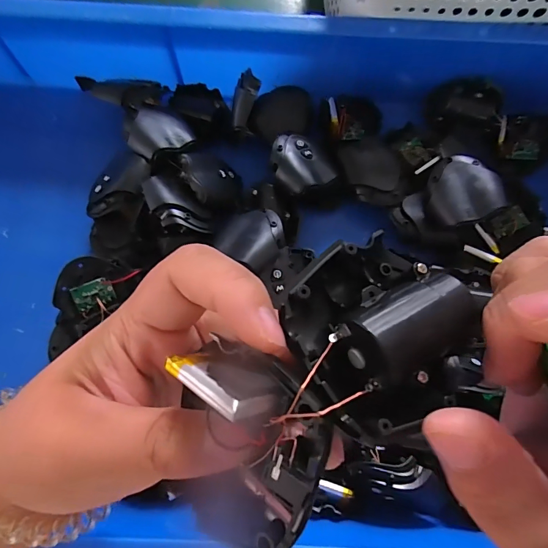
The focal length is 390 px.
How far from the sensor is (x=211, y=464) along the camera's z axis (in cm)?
11.0

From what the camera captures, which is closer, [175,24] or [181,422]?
[181,422]

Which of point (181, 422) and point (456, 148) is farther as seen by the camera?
point (456, 148)

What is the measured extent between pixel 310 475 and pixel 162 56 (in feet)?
1.11

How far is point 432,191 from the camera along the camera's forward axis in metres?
0.31

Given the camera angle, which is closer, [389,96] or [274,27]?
[274,27]

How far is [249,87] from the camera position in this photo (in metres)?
0.31

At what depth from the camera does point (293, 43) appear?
1.054 ft

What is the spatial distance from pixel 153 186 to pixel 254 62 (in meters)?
0.14

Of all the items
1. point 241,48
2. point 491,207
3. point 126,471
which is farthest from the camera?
point 241,48

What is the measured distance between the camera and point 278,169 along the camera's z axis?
0.31 meters

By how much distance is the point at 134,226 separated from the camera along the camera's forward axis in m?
0.29

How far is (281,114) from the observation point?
1.107ft

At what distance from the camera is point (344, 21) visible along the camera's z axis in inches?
11.80

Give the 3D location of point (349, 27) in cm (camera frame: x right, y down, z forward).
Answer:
(5.8, -18.8, 30.1)

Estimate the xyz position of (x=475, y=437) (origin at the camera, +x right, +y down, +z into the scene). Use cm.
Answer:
(4.5, 3.7, 8.8)

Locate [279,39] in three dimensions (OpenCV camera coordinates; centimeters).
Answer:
(0.5, -18.7, 31.4)

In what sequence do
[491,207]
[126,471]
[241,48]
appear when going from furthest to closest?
[241,48] → [491,207] → [126,471]

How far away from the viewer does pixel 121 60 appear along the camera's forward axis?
0.34 metres

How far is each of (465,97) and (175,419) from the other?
1.122 ft

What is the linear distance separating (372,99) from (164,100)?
0.19 m

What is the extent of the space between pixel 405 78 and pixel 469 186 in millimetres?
115

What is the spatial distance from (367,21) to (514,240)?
0.21 metres
